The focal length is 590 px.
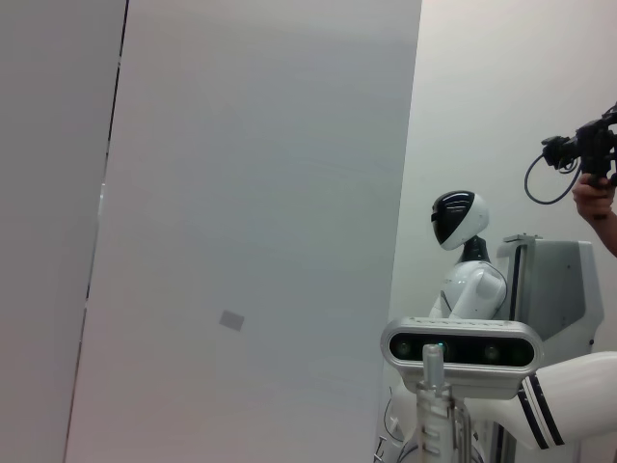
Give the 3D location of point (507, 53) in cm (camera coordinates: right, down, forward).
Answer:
(94.9, -83.5, 274.0)

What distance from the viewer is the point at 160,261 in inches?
30.90

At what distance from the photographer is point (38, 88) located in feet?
2.10

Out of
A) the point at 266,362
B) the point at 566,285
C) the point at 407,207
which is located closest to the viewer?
the point at 266,362

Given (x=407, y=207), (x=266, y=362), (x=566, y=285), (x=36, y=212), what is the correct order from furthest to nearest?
1. (x=407, y=207)
2. (x=566, y=285)
3. (x=266, y=362)
4. (x=36, y=212)

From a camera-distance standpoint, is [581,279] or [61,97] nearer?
[61,97]

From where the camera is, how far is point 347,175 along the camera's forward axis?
772mm

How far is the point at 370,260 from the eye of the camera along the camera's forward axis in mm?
763

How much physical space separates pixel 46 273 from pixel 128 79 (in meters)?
0.28

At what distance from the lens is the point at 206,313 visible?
0.78 m

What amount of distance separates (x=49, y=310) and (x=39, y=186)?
15.2 centimetres

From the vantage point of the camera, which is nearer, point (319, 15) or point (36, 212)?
point (36, 212)

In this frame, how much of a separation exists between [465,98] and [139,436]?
7.733 feet

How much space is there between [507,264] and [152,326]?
1.54 meters

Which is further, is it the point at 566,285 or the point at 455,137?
the point at 455,137

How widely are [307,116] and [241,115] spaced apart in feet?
0.29

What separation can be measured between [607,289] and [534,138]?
738mm

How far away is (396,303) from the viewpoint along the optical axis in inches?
104.87

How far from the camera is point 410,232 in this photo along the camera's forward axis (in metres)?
2.69

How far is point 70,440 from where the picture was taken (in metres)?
0.78

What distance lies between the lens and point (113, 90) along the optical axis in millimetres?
800

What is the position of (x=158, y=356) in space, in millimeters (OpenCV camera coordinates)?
(-189, 161, 776)

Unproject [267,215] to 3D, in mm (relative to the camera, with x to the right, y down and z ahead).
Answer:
(-46, -24, 778)
